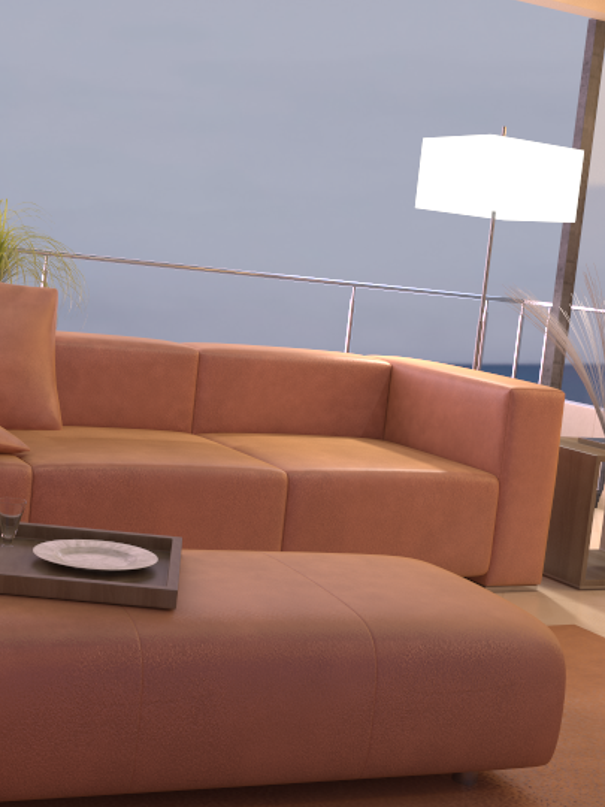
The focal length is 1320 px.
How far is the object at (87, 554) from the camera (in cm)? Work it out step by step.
Edges: (32, 551), (158, 557)
Real size ~ 24.2 cm
Apparent size = sqrt((158 - 32)**2 + (557 - 551)**2) = 126 px
Distance from the camera = focal length * real size / apparent size = 1320 * 24.2 / 126 = 253.5 cm
